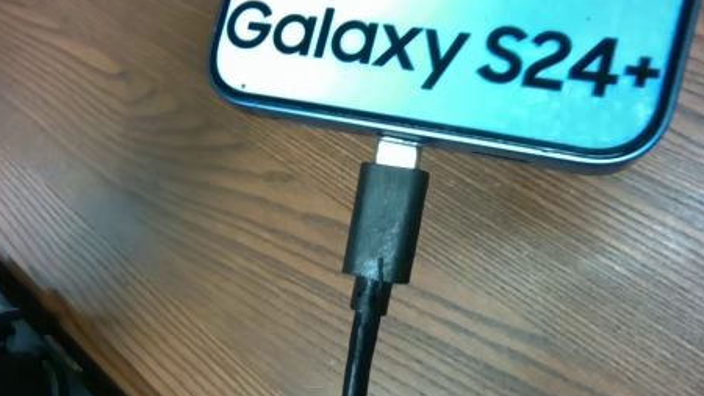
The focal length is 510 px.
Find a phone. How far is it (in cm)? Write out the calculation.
Pixel: (521, 71)
Edges: (211, 79), (679, 79)
Span in pixels = 679 - 211 = 468 px
Actual span: about 7.9 cm
Depth = focal length * actual span / span in pixels = 510 * 7.9 / 468 = 8.6 cm
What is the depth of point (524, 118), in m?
0.082
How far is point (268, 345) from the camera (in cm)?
32.3
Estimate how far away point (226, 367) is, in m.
0.337
